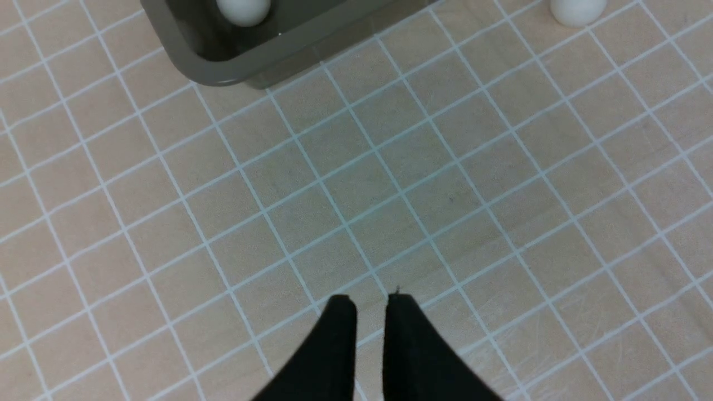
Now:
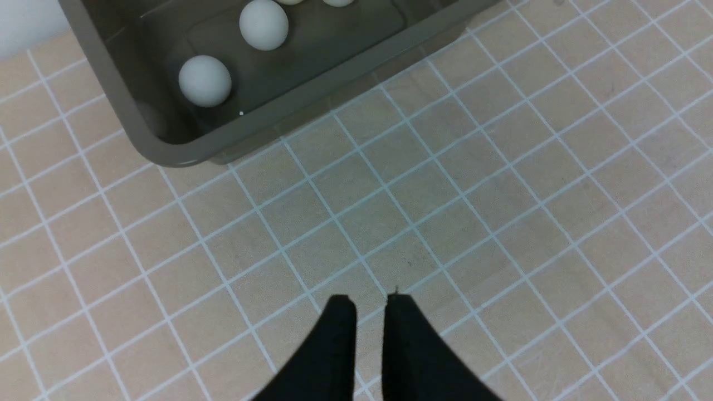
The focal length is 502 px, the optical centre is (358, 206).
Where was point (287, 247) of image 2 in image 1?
[325, 178]
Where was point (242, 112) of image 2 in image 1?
[280, 33]
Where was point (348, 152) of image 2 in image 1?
[391, 81]
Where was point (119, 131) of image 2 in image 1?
[158, 50]
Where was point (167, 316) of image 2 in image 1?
[205, 240]
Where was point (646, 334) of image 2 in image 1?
[698, 283]
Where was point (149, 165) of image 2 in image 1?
[186, 87]
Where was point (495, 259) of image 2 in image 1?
[542, 198]
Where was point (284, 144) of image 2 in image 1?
[324, 70]
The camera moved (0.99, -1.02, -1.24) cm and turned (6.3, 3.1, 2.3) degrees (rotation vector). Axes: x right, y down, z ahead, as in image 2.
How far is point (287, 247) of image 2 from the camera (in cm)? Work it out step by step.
Same point in image 1: (325, 178)
Lens distortion: small
Without the rotation = (325, 178) rotated by (-6.3, -3.1, -2.3) degrees = (298, 235)
Disparity in y = 235 - 247 = -12 px
Pixels from centre = 235 - 206 = 29 px
Depth = (focal length * move down - pixels from centre * move ahead) / disparity = (502 * (-1.02) - 29 * (-1.24)) / (-12) = (-512.04 - (-35.96)) / (-12) = -476.08 / (-12) = 39.7 cm
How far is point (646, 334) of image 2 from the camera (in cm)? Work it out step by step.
Same point in image 1: (698, 283)
Lens distortion: small
Without the rotation = (698, 283) rotated by (-6.3, -3.1, -2.3) degrees = (670, 324)
Disparity in x = 670 - 646 = 24 px
Pixels from centre = 670 - 358 = 312 px
Depth = (focal length * move right - pixels from centre * move ahead) / disparity = (502 * 0.99 - 312 * (-1.24)) / 24 = (496.98 - (-386.88)) / 24 = 883.86 / 24 = 36.8 cm
